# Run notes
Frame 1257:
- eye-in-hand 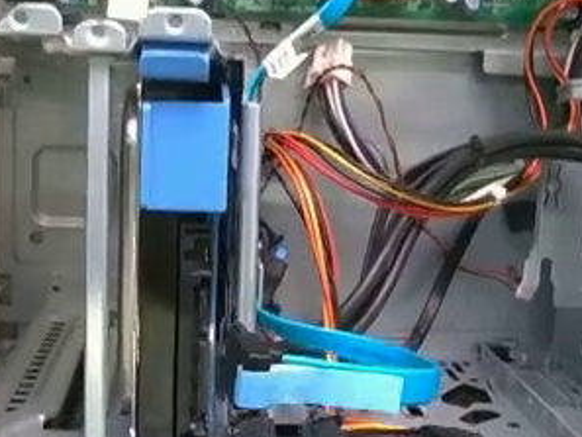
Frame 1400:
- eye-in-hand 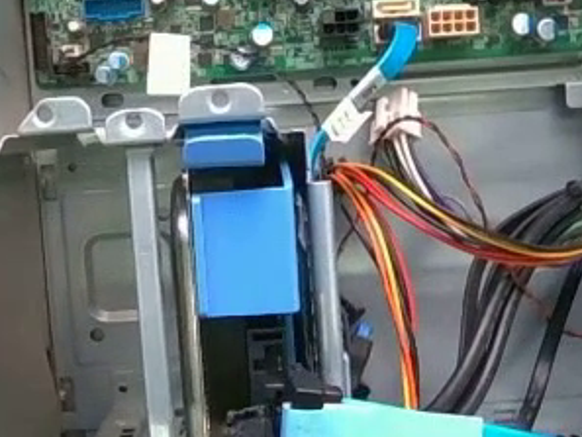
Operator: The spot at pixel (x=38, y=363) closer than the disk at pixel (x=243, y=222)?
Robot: no
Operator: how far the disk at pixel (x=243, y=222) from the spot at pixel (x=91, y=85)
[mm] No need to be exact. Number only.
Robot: 166
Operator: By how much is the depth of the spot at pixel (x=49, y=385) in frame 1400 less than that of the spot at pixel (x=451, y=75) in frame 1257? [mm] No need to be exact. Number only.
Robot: 50
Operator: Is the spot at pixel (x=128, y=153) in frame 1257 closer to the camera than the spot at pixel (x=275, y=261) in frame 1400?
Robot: no
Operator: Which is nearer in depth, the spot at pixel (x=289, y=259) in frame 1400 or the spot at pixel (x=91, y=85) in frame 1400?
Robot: spot at pixel (x=289, y=259) in frame 1400
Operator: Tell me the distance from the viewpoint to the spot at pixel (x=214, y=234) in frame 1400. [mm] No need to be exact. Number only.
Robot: 168
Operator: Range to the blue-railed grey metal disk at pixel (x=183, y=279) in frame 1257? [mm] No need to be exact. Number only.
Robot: 204
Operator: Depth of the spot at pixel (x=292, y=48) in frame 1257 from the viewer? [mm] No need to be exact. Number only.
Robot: 285
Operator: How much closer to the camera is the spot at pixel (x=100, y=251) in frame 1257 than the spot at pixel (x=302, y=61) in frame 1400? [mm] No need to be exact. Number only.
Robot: 108
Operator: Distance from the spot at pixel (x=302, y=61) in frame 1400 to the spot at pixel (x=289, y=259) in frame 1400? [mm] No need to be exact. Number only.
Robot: 155
